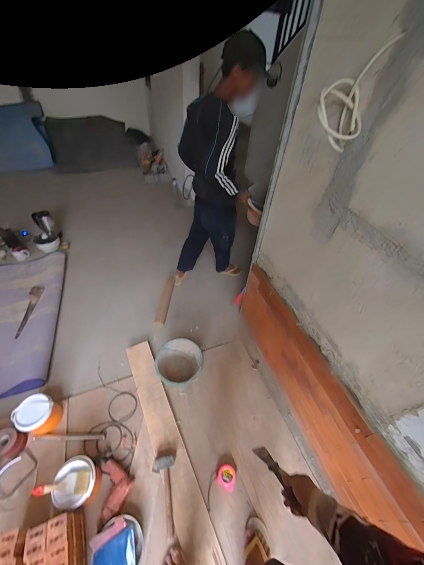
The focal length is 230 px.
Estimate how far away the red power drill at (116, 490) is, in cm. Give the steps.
Opposite edges: (104, 458), (101, 529)
Real size across the line of sight ≈ 32.4 cm
Size in pixels = √((104 − 101)² + (529 − 458)²) = 71 px
Depth = focal length × real size / size in pixels = 230 × 32.4 / 71 = 105.0 cm
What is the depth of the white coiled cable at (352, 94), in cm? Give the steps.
Opposite edges: (395, 35), (343, 151)
Real size across the line of sight ≈ 32.1 cm
Size in pixels = √((395 − 343)² + (151 − 35)²) = 127 px
Depth = focal length × real size / size in pixels = 230 × 32.1 / 127 = 58.1 cm
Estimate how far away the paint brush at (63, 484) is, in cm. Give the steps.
Opposite edges: (34, 488), (88, 486)
Real size across the line of sight ≈ 22.5 cm
Size in pixels = √((88 − 34)² + (488 − 486)²) = 54 px
Depth = focal length × real size / size in pixels = 230 × 22.5 / 54 = 95.8 cm
